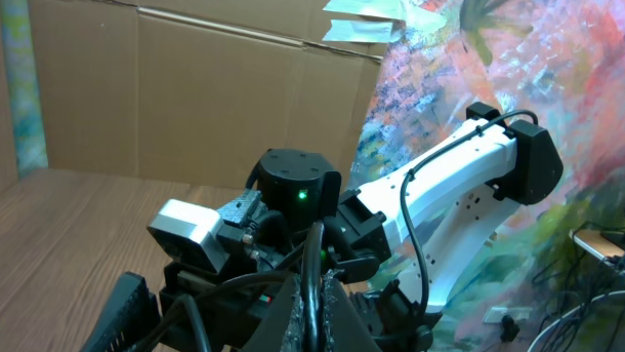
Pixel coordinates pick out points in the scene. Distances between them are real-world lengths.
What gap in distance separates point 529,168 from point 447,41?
2.144 ft

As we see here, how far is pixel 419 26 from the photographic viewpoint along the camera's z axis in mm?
876

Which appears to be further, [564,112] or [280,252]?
[564,112]

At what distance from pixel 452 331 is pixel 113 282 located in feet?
4.824

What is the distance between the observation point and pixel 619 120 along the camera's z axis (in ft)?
3.692

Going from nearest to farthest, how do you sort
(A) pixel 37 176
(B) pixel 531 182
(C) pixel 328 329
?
(C) pixel 328 329 < (B) pixel 531 182 < (A) pixel 37 176

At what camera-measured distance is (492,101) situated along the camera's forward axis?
1.013 metres

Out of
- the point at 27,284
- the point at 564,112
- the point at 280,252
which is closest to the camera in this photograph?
the point at 280,252

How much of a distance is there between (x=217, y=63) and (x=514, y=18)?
32.13 inches

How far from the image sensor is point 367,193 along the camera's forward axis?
35.9 centimetres

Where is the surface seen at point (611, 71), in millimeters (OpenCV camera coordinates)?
(952, -333, 1033)

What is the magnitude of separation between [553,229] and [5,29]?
1806 mm

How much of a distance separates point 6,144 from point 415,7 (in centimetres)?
101.8

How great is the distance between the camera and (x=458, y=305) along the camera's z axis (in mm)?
1451

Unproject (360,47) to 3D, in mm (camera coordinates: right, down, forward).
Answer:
(124, -332, 858)

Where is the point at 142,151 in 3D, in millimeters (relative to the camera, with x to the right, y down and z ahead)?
(-450, -65, 888)

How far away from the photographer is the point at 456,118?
3.346ft

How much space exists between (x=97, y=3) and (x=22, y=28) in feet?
0.552

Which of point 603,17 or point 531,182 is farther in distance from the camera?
point 603,17

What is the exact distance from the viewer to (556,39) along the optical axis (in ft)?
3.129

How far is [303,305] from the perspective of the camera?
0.265ft

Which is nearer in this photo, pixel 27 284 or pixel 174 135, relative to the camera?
pixel 27 284

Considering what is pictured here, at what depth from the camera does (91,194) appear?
80.6 centimetres
